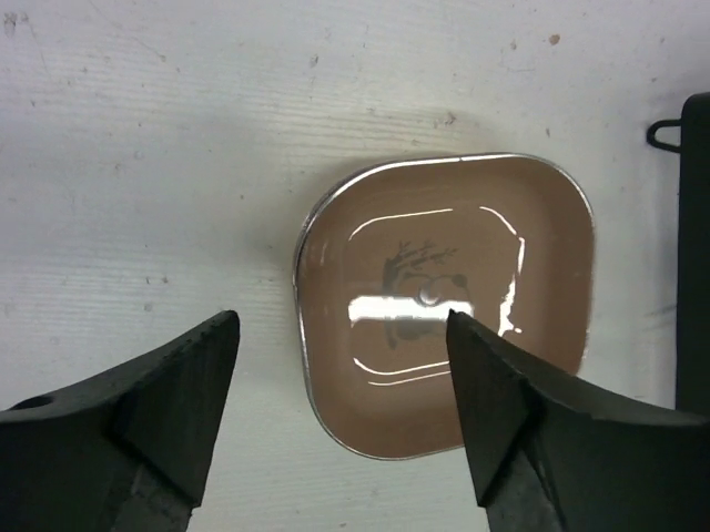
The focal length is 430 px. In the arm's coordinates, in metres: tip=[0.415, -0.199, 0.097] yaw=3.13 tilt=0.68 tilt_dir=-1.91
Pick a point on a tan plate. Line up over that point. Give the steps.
Tan plate: pixel (484, 235)
Spot straight below the gripper: (309, 292)
Error right in the picture: about 0.094 m
Error up in the picture: about 0.026 m
Picture right, in the arm's axes = (cos(yaw), sin(yaw)) = (cos(3.13), sin(3.13)) = (-1.000, 0.012)
Picture up, in the arm's axes = (-sin(yaw), cos(yaw)) = (-0.012, -1.000)
Move = error right * picture right + error up * picture up = 0.094 * (-1.000, 0.012) + 0.026 * (-0.012, -1.000) = (-0.094, -0.025) m
Goal = tip + move = (0.415, -0.199) + (-0.094, -0.025) = (0.321, -0.224) m
Length of the move = sqrt((-0.094)^2 + (-0.025)^2) = 0.097 m
Lined up to begin with (within 0.02 m)? 0.097 >= 0.02, so no
